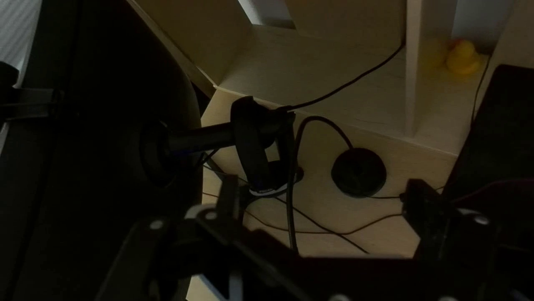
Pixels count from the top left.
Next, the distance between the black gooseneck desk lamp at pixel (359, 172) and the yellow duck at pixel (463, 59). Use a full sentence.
The direct distance between the black gooseneck desk lamp and the yellow duck works out to 347 millimeters.

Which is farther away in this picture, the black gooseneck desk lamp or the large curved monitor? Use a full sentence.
Of the black gooseneck desk lamp and the large curved monitor, the one sitting further away is the black gooseneck desk lamp.

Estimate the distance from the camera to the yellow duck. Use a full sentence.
The estimated depth of the yellow duck from the camera is 695 millimeters.

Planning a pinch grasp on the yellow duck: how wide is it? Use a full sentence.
To fit around the yellow duck, the fingers should spread 71 millimeters.

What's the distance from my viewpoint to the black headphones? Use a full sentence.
The range from the camera to the black headphones is 530 millimeters.

